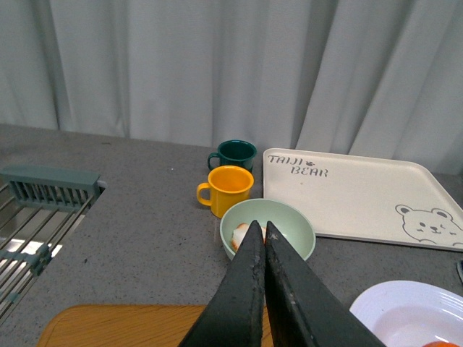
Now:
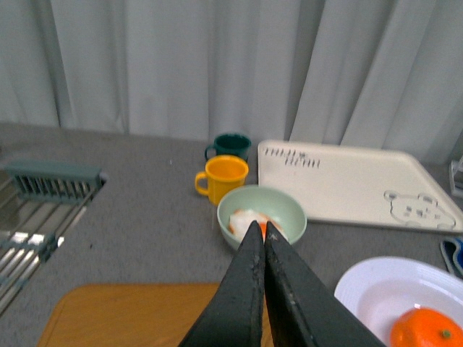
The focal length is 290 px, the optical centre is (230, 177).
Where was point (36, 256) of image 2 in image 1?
[28, 270]
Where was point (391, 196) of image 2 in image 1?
[403, 210]
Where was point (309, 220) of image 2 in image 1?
[317, 235]
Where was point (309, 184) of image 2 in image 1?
[317, 196]
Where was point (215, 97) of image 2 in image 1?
[220, 103]
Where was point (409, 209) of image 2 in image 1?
[422, 225]
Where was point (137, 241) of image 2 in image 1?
[135, 256]
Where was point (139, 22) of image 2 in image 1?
[142, 24]
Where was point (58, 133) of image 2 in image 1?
[57, 136]
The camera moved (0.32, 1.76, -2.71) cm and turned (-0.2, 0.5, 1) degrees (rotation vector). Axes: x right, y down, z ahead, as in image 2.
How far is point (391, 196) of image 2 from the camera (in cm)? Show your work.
In image 1: (403, 210)
Lens distortion: small
Corrected for the turn = (403, 210) rotated by (0.2, -0.5, -1) degrees = (400, 206)
Disparity in y = 206 - 196 = 10 px
Pixels from centre = 206 - 177 = 29 px
Depth = (focal length * move down - pixels from centre * move ahead) / disparity = (290 * 1.76 - 29 * (-2.71)) / 10 = (510.4 - (-78.59)) / 10 = 588.99 / 10 = 58.9 cm
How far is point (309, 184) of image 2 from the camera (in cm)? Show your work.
In image 1: (317, 196)
Lens distortion: small
Corrected for the turn = (317, 196) rotated by (0.2, -0.5, -1) degrees = (315, 193)
Disparity in y = 193 - 184 = 9 px, too small to triangulate
Depth by eye ~ 60.6 cm
